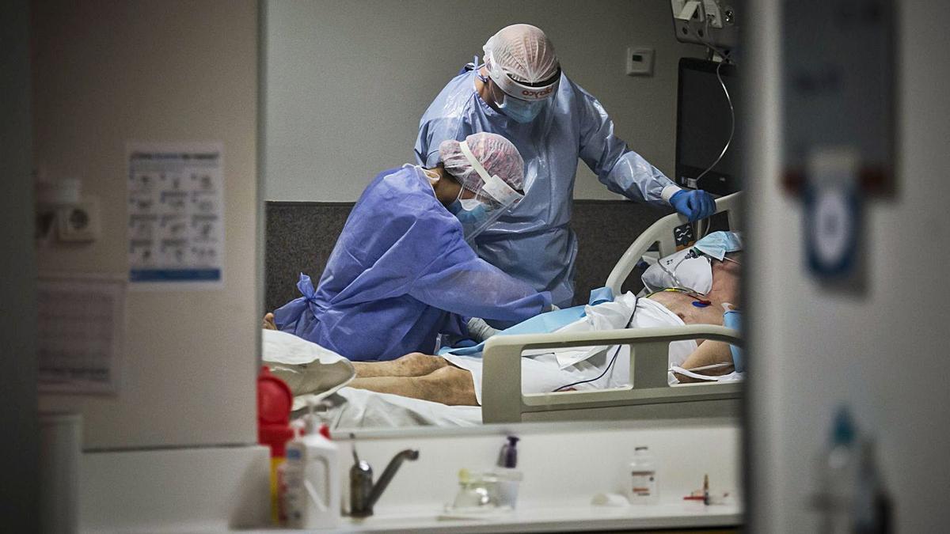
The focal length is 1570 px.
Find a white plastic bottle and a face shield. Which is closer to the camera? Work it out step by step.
White plastic bottle: at (310, 480), depth ≈ 281.6 cm
Face shield: at (483, 199), depth ≈ 404.6 cm
Comparison: 281.6 < 404.6
Closer: white plastic bottle
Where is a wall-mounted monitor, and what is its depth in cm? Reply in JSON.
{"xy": [706, 127], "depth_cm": 437.5}
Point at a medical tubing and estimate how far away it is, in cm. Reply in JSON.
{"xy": [727, 99], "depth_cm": 436.3}
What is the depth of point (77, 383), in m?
2.809
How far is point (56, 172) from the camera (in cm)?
280.6
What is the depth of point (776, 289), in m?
2.130
